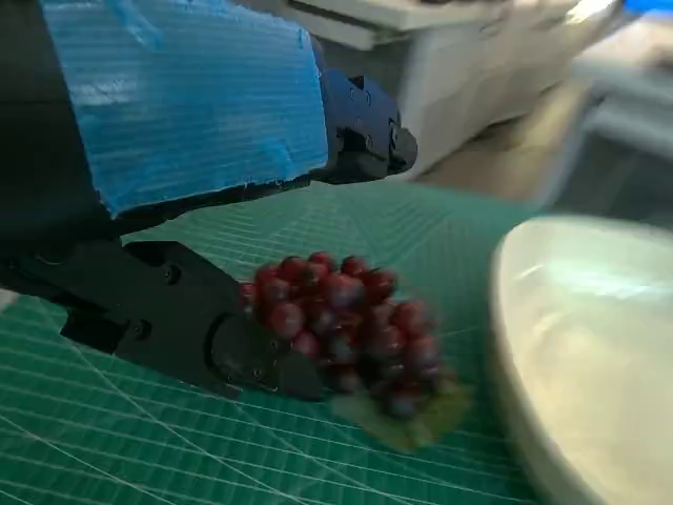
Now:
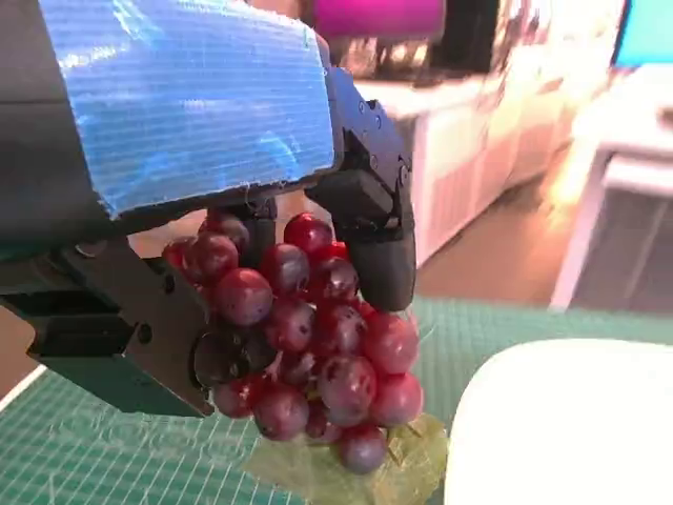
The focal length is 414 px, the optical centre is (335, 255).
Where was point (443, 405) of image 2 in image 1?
[457, 269]
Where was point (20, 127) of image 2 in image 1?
on the gripper
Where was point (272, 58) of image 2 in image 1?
moved
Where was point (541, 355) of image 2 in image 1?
[551, 228]
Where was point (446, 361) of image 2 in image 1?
[458, 239]
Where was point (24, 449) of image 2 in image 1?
hidden
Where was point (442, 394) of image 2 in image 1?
[456, 261]
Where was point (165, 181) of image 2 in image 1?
on the gripper
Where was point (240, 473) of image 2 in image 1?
hidden
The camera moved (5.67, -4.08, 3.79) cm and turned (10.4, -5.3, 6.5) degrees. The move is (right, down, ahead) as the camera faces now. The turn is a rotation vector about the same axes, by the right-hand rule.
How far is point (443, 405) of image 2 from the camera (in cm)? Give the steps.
In image 1: (457, 269)
Lens distortion: small
Corrected for the turn = (457, 269) rotated by (-10.4, 5.3, -6.5) degrees = (508, 330)
Disparity in y = 330 - 405 = -75 px
Pixels from centre = 330 - 255 = 75 px
Depth = (focal length * move down - pixels from centre * move ahead) / disparity = (414 * (-4.08) - 75 * 3.79) / (-75) = (-1689.12 - 284.25) / (-75) = -1973.37 / (-75) = 26.3 cm
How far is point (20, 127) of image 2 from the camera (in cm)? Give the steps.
In image 1: it moves with the camera, so can't triangulate
Estimated depth ≈ 4.6 cm
